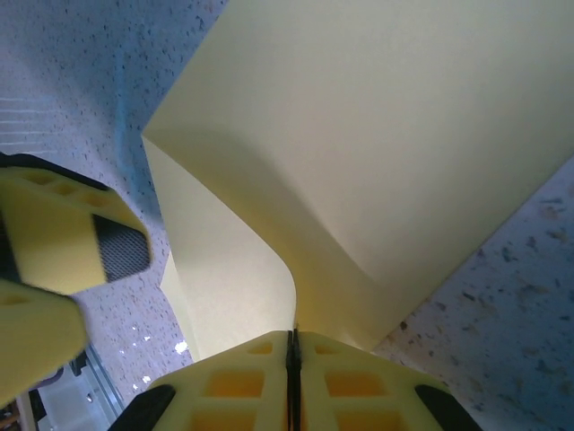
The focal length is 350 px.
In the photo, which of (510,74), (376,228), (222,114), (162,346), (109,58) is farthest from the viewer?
(162,346)

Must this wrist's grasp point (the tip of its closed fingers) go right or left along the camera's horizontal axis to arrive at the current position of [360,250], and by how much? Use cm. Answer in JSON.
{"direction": "right", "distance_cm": 1.7}

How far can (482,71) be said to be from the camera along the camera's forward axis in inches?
2.53

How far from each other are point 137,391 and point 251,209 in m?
0.22

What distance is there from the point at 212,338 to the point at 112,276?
4.6 centimetres

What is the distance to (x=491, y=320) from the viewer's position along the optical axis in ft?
0.24

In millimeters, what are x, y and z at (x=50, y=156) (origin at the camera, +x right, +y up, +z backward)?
(-205, 54, -299)

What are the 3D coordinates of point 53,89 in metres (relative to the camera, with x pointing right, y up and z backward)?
(-0.172, 0.095, -0.255)

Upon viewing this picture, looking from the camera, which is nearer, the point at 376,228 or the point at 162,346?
the point at 376,228

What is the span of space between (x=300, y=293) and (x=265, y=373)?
4.2cm

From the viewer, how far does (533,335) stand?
0.07m

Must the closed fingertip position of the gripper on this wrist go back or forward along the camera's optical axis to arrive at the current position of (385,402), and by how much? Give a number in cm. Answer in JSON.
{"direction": "back", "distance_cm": 3.5}

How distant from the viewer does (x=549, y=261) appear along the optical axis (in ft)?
0.21

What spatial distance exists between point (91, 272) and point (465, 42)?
0.14 meters

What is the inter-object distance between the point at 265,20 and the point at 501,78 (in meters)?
0.07

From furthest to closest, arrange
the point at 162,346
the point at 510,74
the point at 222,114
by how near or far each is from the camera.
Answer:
the point at 162,346, the point at 222,114, the point at 510,74

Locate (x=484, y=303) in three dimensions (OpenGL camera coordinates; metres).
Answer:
(0.041, -0.018, -0.073)

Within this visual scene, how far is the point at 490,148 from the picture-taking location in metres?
0.07

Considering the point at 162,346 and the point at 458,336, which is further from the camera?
the point at 162,346

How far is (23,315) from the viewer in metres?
0.08

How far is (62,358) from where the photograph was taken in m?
0.09

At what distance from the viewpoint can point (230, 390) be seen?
0.07 metres

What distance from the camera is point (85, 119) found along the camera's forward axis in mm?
219

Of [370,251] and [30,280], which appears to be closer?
[370,251]

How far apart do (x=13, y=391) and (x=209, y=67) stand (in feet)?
0.35

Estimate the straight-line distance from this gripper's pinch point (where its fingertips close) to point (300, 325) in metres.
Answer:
0.02

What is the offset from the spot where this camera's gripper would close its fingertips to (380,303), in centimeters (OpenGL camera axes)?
(2.2, 1.3, 0.2)
